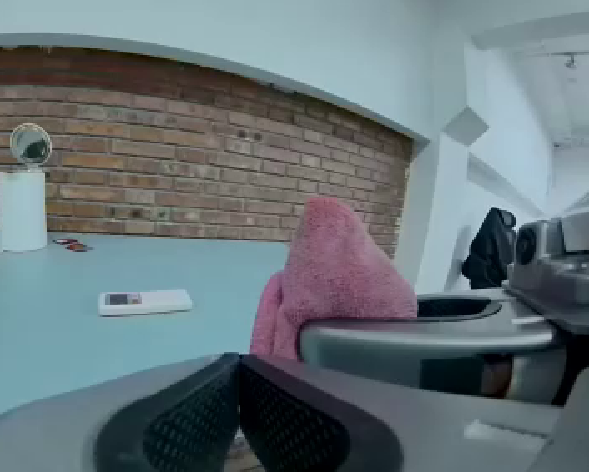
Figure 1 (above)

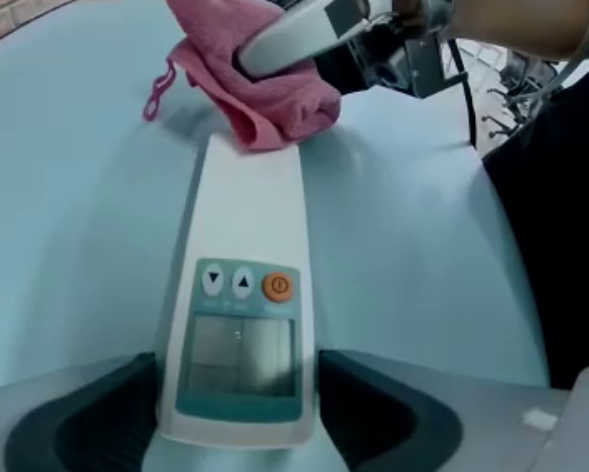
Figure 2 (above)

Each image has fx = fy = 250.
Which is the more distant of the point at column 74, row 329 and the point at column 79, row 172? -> The point at column 79, row 172.
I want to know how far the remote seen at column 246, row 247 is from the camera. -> Close to 106 mm.
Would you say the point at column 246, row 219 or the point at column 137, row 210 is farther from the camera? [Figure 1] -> the point at column 246, row 219
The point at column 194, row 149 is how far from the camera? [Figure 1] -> Approximately 844 mm.
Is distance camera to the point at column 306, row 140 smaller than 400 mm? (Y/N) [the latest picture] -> Y
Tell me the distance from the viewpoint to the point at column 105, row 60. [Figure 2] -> 185 mm or so.
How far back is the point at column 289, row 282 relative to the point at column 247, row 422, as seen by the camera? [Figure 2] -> Looks like 30 mm.
